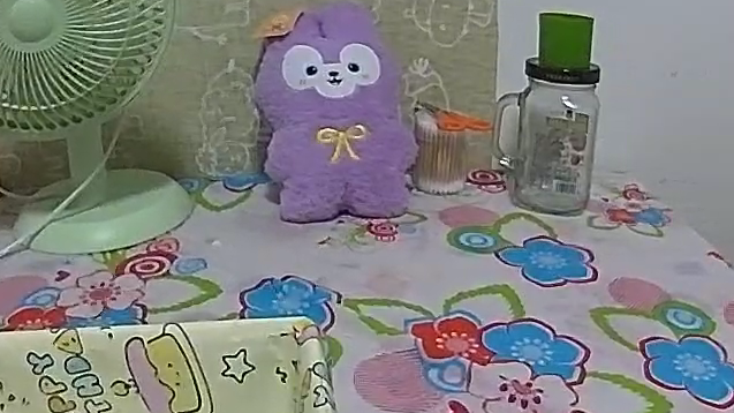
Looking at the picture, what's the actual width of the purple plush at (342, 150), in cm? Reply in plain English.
Maybe 12.6 cm.
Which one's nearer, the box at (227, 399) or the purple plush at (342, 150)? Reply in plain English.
The box, I think.
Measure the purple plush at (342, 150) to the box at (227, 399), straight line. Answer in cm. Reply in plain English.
roughly 36.4 cm
